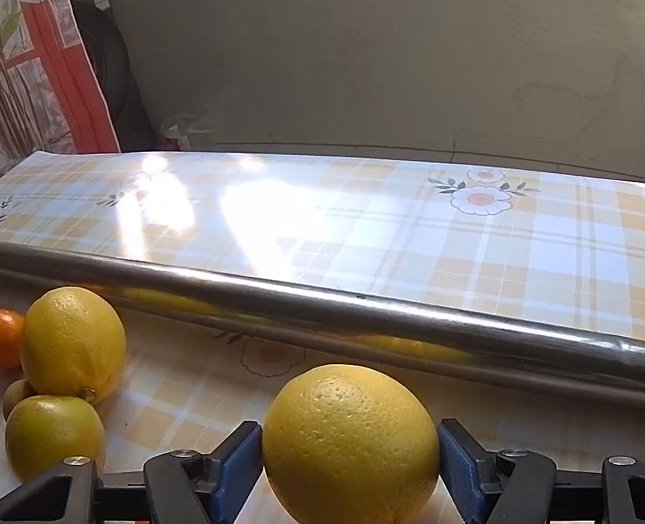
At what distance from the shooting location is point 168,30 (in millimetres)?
1456

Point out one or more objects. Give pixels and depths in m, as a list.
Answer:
- table (603, 251): 0.246 m
- long steel rod (373, 317): 0.199 m
- big yellow citrus (350, 452): 0.112 m

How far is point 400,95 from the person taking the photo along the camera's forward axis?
131.6cm

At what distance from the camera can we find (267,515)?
166 millimetres

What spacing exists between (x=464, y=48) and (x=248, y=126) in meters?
0.75

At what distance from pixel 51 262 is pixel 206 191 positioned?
134 millimetres

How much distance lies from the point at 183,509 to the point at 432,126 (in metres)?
1.37

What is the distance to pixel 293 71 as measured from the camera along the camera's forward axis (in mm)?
1398

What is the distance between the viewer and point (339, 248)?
0.939ft

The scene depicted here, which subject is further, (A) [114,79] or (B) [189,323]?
(A) [114,79]

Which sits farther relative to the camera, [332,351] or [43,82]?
[43,82]

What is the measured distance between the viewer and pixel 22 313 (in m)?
0.30

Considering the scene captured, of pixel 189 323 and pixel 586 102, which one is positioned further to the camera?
pixel 586 102

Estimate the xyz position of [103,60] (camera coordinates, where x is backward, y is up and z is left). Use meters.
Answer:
(-1.427, 0.684, 0.727)

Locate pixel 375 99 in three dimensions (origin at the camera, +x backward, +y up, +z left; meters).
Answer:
(-1.355, 0.469, -0.146)

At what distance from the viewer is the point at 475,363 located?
0.598ft

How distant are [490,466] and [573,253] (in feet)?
0.64

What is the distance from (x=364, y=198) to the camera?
32.7 cm
